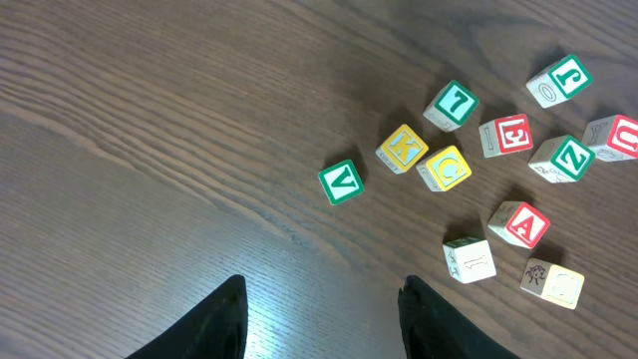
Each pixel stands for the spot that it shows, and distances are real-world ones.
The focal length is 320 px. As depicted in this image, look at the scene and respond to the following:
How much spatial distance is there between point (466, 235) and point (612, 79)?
20.7cm

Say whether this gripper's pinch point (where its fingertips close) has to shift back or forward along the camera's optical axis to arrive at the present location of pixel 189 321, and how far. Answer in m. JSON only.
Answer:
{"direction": "back", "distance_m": 0.029}

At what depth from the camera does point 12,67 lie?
0.999 feet

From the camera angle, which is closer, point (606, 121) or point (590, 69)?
point (606, 121)

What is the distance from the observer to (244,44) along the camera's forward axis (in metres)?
0.31

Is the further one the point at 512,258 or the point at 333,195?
the point at 512,258

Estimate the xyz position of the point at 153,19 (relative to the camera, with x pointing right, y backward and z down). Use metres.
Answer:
(-0.162, -0.308, -0.154)

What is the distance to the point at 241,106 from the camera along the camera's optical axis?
303mm

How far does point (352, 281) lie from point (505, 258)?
0.471ft

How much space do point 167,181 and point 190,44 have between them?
132 mm

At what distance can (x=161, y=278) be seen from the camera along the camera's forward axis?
0.29 metres

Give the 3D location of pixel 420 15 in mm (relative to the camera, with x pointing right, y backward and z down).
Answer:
(95, -309, -158)

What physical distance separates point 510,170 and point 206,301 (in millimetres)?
307

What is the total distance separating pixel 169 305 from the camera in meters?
0.29

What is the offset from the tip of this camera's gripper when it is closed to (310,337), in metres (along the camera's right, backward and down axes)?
(-0.009, -0.197, 0.109)

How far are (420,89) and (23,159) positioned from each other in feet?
1.24

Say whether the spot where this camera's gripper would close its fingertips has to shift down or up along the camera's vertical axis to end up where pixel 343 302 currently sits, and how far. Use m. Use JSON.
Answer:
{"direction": "down", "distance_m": 0.078}

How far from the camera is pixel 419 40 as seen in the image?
0.31 meters

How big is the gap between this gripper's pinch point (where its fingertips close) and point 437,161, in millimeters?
207

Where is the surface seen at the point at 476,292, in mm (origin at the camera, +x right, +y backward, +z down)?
(142, -295, 103)

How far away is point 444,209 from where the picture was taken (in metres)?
0.30

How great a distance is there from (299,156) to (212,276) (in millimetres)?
136

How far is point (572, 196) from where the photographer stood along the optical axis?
0.985ft

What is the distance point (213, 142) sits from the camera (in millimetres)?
301

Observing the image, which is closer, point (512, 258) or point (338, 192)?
point (338, 192)
